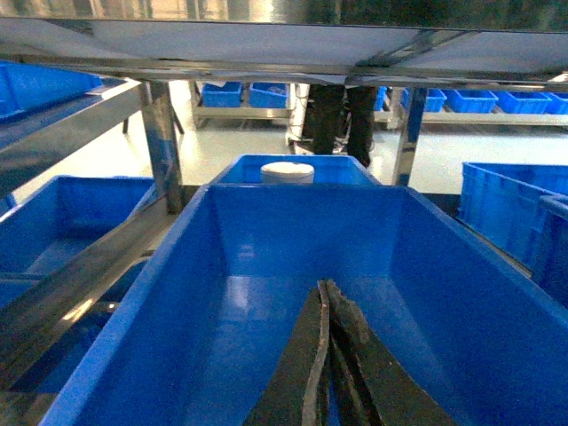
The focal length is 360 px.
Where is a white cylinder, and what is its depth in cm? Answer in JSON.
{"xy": [282, 172], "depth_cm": 91.9}
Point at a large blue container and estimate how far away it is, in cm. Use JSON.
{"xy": [222, 296], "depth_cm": 58.9}
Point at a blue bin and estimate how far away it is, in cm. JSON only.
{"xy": [334, 169], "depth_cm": 105.2}
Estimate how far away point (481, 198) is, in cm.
91.1
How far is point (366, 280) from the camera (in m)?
0.64
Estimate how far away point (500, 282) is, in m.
0.34
